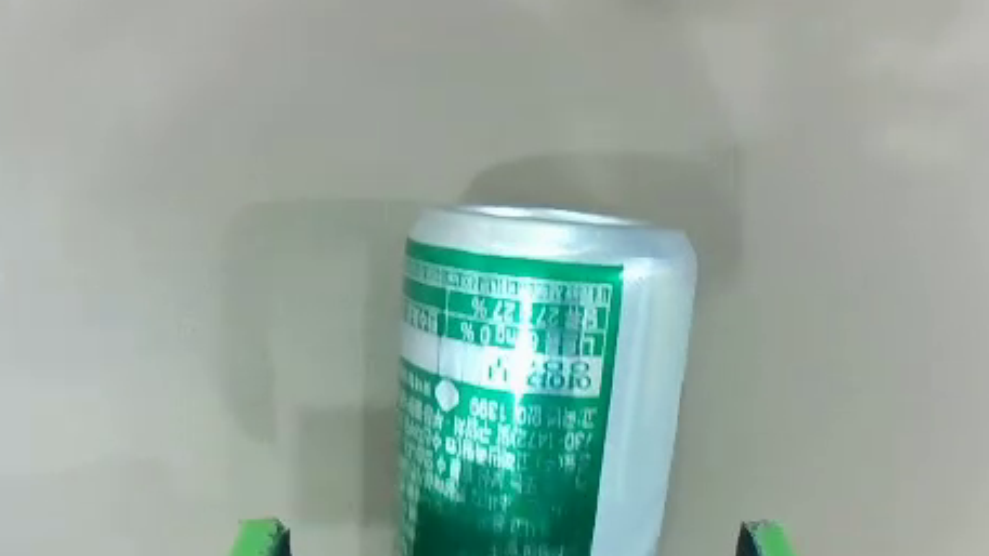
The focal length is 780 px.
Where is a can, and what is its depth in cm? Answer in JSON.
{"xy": [546, 316], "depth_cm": 11.6}
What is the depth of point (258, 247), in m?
0.156
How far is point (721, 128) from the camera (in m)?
0.161
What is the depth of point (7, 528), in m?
0.164
